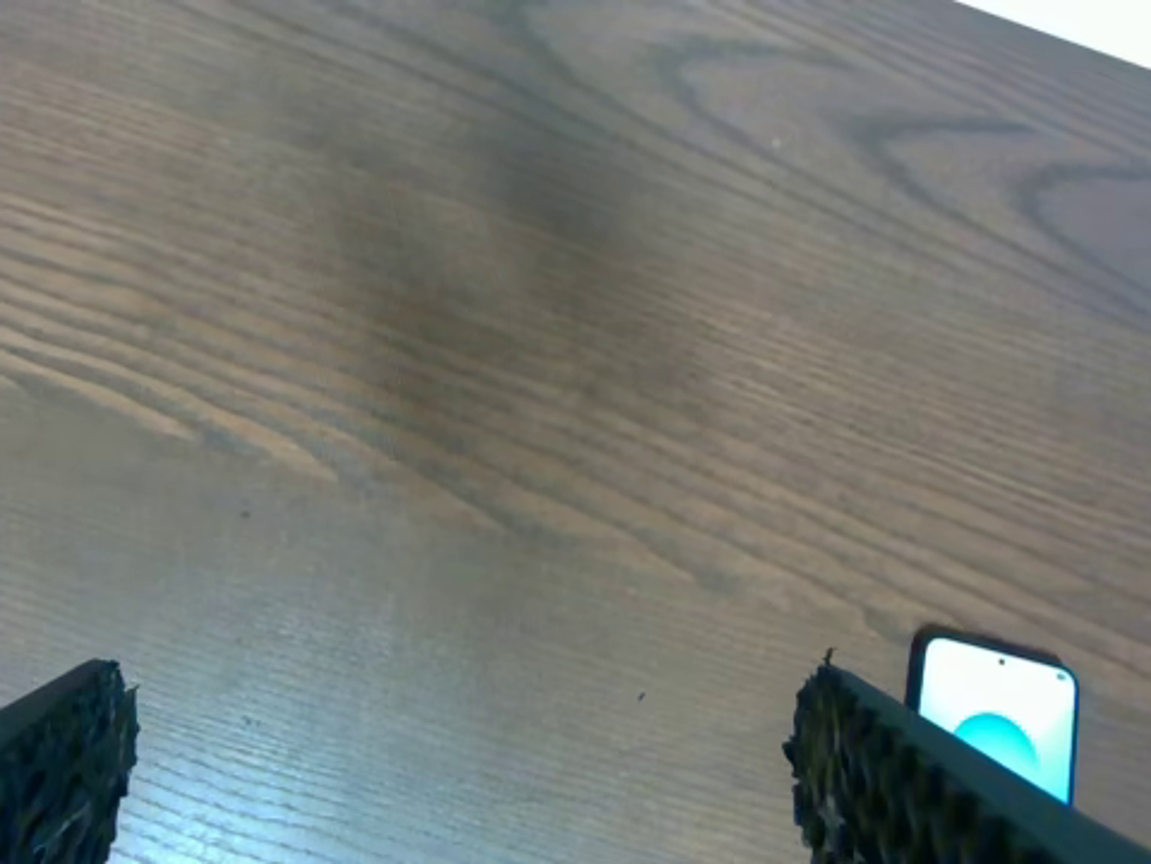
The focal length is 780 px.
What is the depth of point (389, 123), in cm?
37.2
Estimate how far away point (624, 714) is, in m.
0.33
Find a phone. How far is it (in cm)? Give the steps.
Pixel: (989, 687)
Edge pixels: (913, 640), (1075, 739)
Size in pixels = √((1075 − 913)² + (739 − 640)²) = 190 px
Real size ≈ 8.0 cm
Distance from the camera = focal length × real size / size in pixels = 780 × 8.0 / 190 = 32.8 cm
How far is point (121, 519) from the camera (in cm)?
31.8
